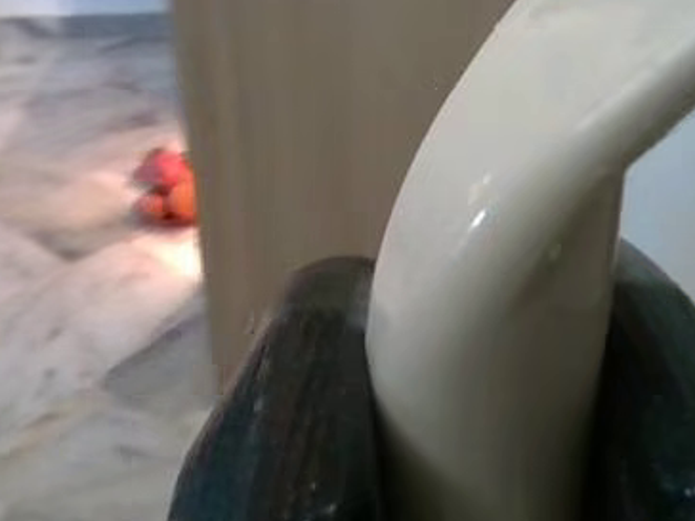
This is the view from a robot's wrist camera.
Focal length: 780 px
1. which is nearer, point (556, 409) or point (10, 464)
Point (556, 409)
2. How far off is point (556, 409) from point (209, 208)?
93.7 cm
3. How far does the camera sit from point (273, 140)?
93.5 cm
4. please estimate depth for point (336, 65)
89.8 cm
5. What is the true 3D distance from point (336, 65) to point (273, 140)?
11.6 cm
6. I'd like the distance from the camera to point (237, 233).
99.9 cm
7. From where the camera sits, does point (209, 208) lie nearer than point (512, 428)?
No
